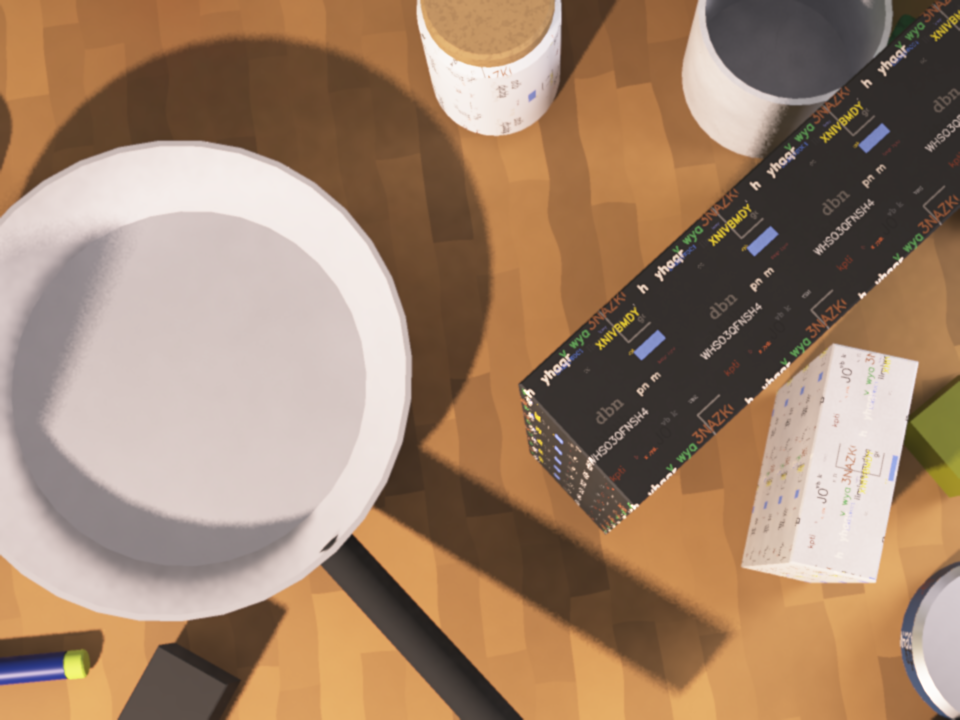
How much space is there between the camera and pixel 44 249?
849 millimetres

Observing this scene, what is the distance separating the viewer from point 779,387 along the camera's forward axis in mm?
842

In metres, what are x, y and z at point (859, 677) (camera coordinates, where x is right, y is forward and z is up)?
(0.190, 0.820, -0.159)

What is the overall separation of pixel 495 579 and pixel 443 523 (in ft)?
0.13

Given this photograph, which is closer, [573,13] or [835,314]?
[835,314]

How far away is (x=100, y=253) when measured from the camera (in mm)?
862

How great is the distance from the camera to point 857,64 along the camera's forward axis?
0.84 m

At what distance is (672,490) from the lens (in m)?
0.84

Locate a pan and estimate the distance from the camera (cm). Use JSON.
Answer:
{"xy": [204, 395], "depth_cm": 85.0}

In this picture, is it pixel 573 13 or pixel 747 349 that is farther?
pixel 573 13

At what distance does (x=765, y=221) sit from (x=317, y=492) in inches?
14.05

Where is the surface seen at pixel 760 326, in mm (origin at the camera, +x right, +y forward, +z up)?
(94, 550, 11)

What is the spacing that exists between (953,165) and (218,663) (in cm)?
46.2

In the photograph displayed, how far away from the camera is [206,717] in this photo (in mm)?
796

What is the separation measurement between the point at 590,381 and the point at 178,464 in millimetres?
356

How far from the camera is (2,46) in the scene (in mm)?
884

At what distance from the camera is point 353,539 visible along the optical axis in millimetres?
801

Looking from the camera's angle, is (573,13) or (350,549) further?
(573,13)
